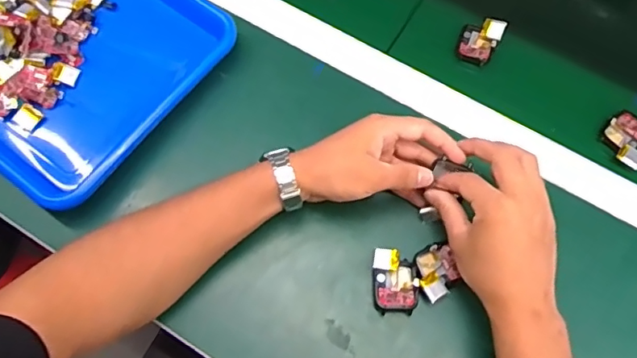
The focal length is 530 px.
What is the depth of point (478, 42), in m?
0.541
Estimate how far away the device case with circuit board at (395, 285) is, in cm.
46.0
